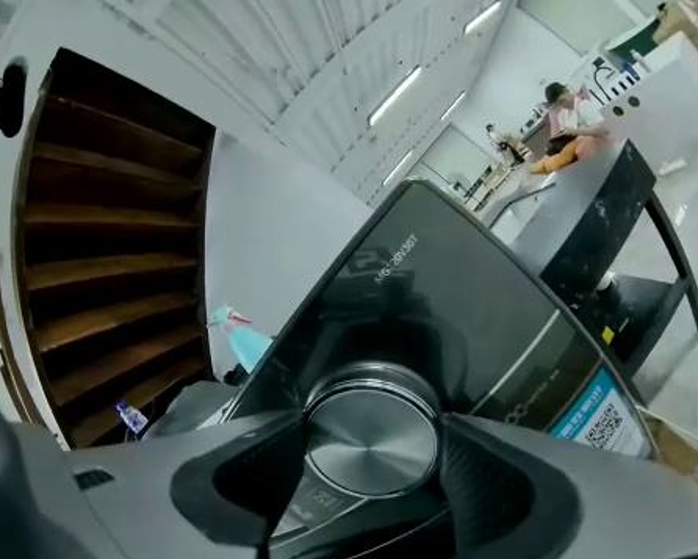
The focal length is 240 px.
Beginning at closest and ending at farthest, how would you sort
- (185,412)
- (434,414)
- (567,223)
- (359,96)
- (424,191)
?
(434,414) → (424,191) → (567,223) → (185,412) → (359,96)

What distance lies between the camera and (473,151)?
6.031 metres

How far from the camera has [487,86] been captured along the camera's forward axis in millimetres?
4453

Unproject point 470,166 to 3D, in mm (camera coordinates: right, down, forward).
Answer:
(3498, -3409, 6113)

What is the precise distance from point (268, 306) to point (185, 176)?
1.208 m

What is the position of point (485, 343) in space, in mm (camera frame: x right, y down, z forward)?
(63, 29, 95)

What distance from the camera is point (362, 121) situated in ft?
11.730

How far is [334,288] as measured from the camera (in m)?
0.107

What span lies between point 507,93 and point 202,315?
7248mm

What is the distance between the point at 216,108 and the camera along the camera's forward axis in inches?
54.61

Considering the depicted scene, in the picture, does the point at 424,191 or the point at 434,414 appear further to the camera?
the point at 424,191

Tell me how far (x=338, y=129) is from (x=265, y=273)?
2.762 m

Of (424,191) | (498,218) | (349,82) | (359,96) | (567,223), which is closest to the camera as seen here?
(424,191)

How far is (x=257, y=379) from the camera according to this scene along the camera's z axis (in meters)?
0.107

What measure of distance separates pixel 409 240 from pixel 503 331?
6.1cm

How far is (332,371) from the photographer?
9.9cm

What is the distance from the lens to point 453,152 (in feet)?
20.203

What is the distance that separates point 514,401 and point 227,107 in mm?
2133

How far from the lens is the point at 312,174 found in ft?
6.611

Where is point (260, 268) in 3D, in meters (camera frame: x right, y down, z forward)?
(-0.657, -0.085, 1.724)

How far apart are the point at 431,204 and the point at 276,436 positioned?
0.361ft

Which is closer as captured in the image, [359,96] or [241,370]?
[241,370]

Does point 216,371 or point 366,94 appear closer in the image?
point 216,371
